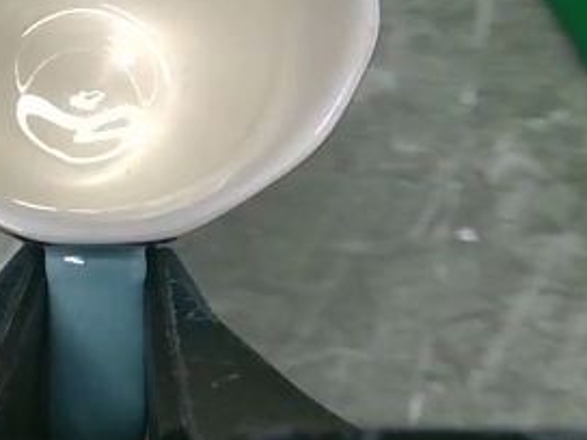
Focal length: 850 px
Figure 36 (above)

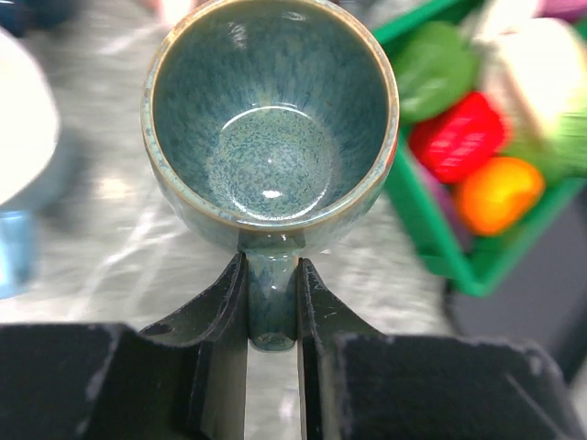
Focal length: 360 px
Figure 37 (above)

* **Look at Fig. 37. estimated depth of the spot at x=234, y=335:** 0.071m
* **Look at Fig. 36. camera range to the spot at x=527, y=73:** 0.366m
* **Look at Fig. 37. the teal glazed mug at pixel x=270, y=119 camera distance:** 0.169m
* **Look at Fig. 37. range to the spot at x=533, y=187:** 0.340m
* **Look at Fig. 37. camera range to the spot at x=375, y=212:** 0.351m
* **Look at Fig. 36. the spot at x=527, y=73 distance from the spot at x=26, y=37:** 0.273m
